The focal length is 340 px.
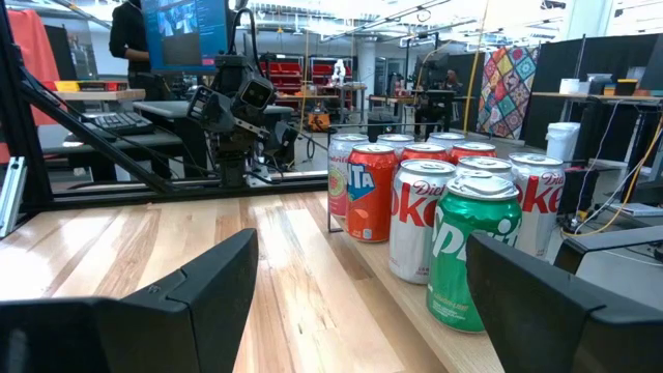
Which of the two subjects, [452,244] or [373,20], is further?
[373,20]

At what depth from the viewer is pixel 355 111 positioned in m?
5.033

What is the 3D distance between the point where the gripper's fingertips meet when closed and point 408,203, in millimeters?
234

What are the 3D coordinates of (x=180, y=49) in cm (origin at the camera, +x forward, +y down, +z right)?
(170.2, -72.6, -80.1)

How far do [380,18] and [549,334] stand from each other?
5373 millimetres

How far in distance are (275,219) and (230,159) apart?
21.9 centimetres

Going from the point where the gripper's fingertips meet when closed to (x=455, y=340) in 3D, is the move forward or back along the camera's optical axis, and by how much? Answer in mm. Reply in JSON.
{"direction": "forward", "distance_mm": 177}

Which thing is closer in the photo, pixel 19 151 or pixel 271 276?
pixel 271 276

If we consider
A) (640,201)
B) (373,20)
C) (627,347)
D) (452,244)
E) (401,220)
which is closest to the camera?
(627,347)

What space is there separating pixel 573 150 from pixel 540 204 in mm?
3931

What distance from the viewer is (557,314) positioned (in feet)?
0.221

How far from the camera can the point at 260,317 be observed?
372 mm

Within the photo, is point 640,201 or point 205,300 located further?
point 640,201

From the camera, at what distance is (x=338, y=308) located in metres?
0.389

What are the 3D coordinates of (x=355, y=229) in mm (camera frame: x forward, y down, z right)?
(446, 53, 27)

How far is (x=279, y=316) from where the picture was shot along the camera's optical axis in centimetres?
37.4

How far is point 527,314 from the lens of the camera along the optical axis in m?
0.076

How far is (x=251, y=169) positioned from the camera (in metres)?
0.855

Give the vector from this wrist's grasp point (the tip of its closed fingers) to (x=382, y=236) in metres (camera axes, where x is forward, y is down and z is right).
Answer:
(0.325, 0.043, 0.051)

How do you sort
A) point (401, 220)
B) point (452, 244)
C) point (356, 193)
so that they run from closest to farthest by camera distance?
point (452, 244) → point (401, 220) → point (356, 193)

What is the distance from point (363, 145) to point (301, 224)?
0.216 metres

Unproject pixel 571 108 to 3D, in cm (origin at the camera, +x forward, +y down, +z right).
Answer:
(405.6, -100.6, 290.4)

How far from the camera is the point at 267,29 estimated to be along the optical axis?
479.9cm

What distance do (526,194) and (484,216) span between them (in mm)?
126

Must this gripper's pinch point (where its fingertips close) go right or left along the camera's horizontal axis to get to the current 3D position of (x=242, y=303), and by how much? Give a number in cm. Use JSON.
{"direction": "left", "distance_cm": 3.5}

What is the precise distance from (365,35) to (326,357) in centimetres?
524.2

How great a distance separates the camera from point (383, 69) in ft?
16.561
